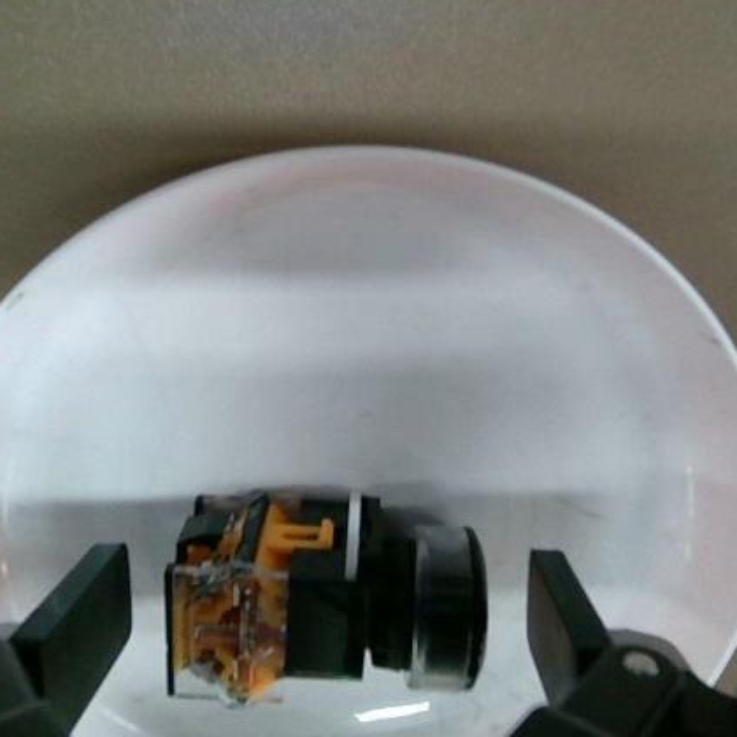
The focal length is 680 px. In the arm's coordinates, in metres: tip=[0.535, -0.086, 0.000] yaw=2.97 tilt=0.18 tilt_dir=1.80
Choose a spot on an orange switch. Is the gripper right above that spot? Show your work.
Orange switch: pixel (313, 597)
Going straight down, the gripper lands at: (335, 565)
Gap right in the image ≈ -0.005 m
Gap up in the image ≈ 0.011 m (measured parallel to the ground, though from here the point appears below the landing spot)
Image right, in the arm's axes = (cos(yaw), sin(yaw)) = (cos(2.97), sin(2.97)) = (-0.985, 0.171)
Image up, in the arm's axes = (-sin(yaw), cos(yaw)) = (-0.171, -0.985)
Move = gap right × image right + gap up × image up = -0.005 × (-0.985, 0.171) + 0.011 × (-0.171, -0.985) = (0.003, -0.012) m
Target = tip + move = (0.535, -0.086) + (0.003, -0.012) = (0.538, -0.098) m
Length of the move = √(0.003² + (-0.012)²) = 0.012 m
Lined up (within 0.02 m)? 0.012 < 0.02, so yes
